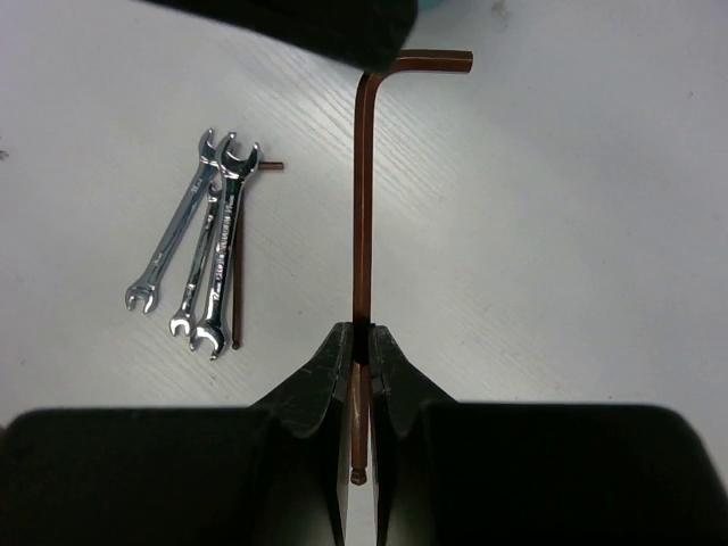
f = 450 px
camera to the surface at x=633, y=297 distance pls Approx. 29.8 centimetres.
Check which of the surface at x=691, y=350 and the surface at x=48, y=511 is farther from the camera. The surface at x=691, y=350.
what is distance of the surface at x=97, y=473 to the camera Approx. 3.1 centimetres.
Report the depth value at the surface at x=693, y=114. Approx. 30.1 centimetres.
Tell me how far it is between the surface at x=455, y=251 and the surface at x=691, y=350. Approx. 17.1 centimetres.
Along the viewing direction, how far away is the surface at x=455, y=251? Approx. 30.0 centimetres.
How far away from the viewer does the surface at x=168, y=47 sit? Approx. 30.5 centimetres.
